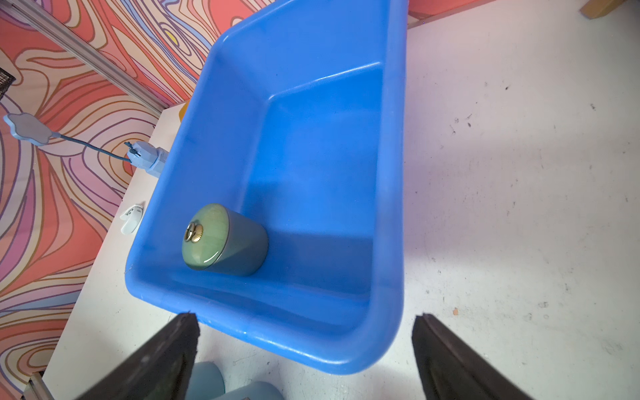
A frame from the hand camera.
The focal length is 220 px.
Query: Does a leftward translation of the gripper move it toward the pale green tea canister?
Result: yes
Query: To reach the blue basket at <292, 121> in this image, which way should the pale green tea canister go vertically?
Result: up
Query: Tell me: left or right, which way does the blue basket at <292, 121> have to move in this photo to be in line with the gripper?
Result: right
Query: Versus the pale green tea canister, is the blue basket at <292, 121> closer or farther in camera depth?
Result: farther
